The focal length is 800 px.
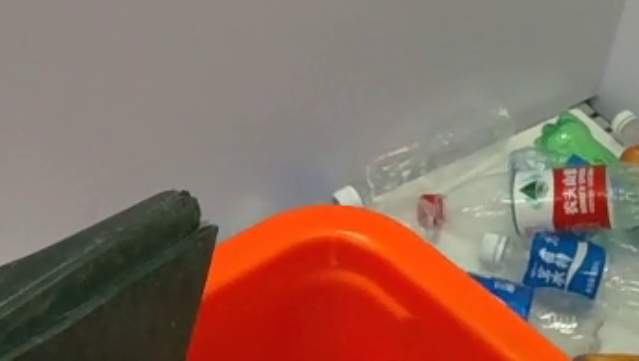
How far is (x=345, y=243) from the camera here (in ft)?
1.076

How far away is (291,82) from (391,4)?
0.364ft

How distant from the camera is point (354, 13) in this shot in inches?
27.04

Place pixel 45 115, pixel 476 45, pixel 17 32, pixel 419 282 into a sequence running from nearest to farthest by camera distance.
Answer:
pixel 419 282 < pixel 17 32 < pixel 45 115 < pixel 476 45

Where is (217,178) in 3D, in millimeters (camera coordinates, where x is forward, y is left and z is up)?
(733, 86, 3)

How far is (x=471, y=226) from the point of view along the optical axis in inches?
31.75

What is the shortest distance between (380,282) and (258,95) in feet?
1.276

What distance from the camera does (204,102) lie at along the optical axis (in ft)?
2.191

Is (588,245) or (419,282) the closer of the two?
(419,282)

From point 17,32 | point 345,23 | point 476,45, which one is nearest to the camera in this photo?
point 17,32

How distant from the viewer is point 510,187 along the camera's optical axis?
78.4 cm

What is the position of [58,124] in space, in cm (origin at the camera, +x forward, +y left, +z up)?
(61.1, 18.2, 4.1)

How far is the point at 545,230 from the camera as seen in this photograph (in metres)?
0.744

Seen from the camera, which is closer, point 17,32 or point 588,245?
point 17,32

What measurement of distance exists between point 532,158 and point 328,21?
0.918 ft

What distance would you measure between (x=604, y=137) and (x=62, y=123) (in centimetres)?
60.7

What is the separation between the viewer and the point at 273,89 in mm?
697

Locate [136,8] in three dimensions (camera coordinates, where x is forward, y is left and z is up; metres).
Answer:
(0.578, 0.124, 0.120)

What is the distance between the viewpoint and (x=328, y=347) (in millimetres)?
356

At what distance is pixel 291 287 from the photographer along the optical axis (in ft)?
1.095

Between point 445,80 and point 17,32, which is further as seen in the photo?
point 445,80

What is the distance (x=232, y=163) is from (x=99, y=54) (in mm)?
176
